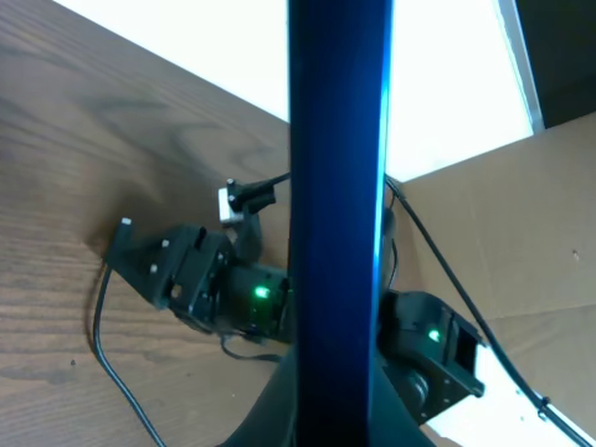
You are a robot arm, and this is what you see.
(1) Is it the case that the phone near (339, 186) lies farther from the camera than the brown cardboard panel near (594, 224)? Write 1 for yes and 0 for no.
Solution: 0
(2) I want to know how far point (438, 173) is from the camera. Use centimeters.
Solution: Estimated at 107.6 centimeters.
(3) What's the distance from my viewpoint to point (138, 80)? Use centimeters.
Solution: 46.1 centimeters from the camera.
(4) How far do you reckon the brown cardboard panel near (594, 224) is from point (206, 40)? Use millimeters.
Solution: I'd say 862 millimeters.
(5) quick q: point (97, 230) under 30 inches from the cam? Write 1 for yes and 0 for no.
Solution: 1
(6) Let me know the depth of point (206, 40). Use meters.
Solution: About 0.492 meters from the camera.
